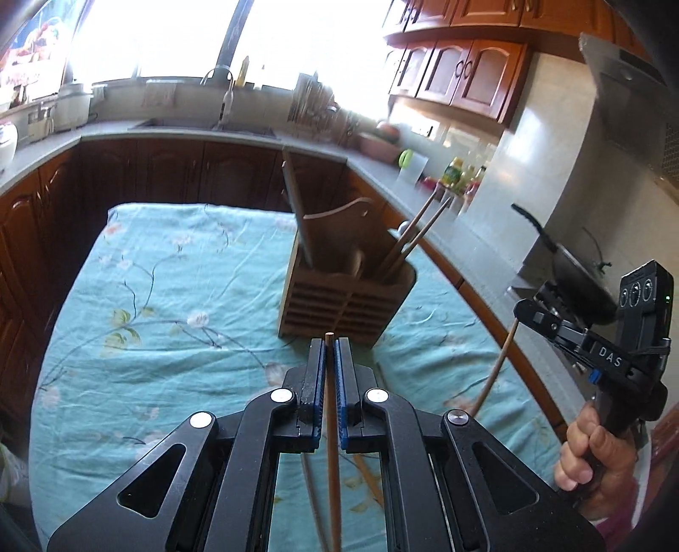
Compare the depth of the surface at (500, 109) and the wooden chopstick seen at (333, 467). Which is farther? the surface at (500, 109)
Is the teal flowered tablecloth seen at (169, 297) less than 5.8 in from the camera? no
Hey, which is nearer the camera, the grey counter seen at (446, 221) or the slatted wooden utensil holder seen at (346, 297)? the slatted wooden utensil holder
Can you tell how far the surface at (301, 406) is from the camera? 7.8 cm
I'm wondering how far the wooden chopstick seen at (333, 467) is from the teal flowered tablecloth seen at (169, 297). 32.6 cm
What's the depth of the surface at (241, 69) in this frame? 117.6 cm
